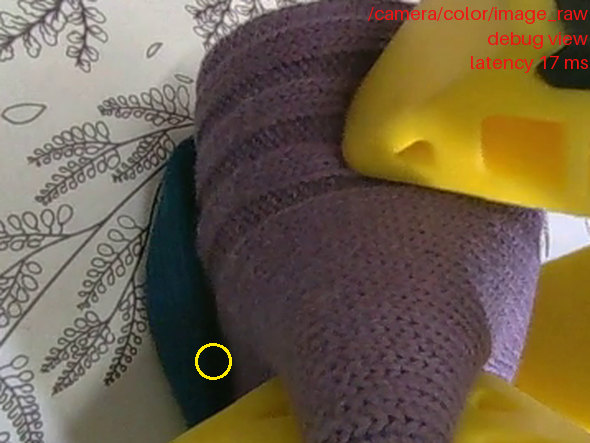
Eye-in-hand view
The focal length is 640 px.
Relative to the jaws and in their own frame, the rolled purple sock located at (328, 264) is 0.6 centimetres left, 2.8 centimetres up and 0.2 centimetres back.
